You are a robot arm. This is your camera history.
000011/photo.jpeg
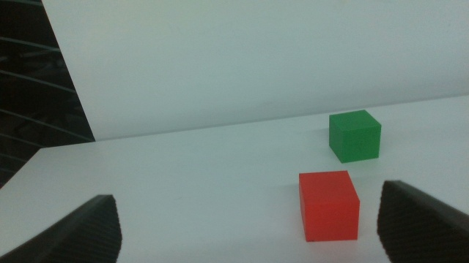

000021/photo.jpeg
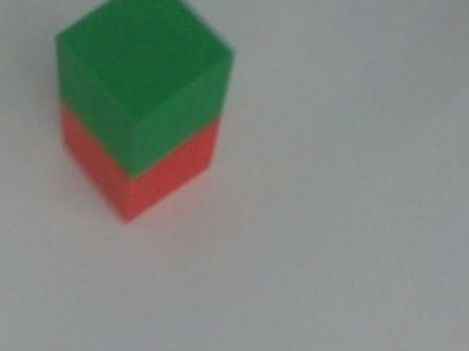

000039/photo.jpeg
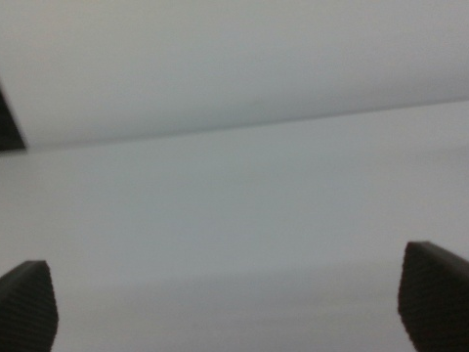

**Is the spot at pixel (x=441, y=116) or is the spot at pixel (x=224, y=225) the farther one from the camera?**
the spot at pixel (x=441, y=116)

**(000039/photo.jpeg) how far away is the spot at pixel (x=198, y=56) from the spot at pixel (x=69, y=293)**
34.7 centimetres

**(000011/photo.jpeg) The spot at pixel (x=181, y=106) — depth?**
61.2 centimetres

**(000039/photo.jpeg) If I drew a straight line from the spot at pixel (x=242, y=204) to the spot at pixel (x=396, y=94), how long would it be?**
31.2 centimetres

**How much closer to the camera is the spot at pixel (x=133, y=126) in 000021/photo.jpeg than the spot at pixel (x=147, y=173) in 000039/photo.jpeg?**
9.0 centimetres

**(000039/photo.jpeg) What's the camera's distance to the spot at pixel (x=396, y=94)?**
62.2 centimetres

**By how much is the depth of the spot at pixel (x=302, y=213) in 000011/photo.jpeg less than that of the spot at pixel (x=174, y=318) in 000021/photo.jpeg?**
13.0 centimetres

